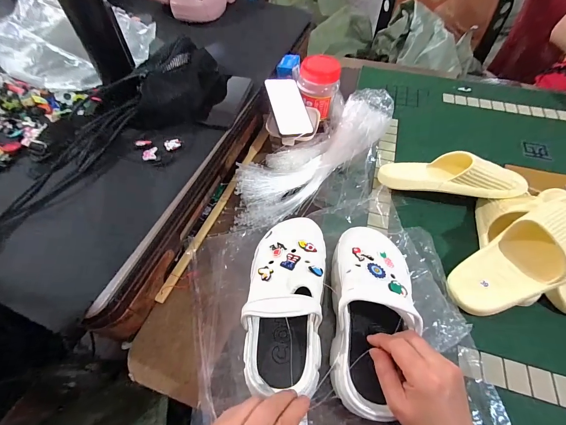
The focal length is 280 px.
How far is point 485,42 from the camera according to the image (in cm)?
109.9

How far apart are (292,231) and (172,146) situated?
0.254 m

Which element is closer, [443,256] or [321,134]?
[443,256]

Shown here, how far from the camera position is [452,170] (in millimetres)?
538

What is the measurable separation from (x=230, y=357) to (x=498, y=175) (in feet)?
1.804

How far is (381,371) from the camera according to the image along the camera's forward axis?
30.6 centimetres

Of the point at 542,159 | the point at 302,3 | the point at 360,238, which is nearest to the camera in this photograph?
the point at 360,238

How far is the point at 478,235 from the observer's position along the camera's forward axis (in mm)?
510

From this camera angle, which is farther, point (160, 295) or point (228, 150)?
point (228, 150)

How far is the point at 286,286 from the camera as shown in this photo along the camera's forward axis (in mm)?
365

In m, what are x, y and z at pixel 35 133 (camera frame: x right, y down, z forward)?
(-0.429, -0.137, 0.488)

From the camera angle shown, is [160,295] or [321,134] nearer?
[160,295]

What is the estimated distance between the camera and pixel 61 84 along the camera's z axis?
544 mm

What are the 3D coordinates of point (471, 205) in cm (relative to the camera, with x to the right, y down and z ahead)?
(36.4, -1.3, 54.3)

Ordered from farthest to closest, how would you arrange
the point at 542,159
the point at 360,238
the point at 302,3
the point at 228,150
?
the point at 302,3
the point at 542,159
the point at 228,150
the point at 360,238

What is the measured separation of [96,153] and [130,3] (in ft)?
2.166

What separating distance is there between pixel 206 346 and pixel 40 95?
551 millimetres

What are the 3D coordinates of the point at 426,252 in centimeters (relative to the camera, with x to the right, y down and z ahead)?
(24.8, 6.9, 48.6)

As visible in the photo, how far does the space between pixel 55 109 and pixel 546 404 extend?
890mm

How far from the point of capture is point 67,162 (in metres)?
0.452

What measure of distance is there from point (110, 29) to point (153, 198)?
33.1 cm

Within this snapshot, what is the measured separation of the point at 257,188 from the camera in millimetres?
521

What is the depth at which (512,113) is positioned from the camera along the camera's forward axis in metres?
0.722
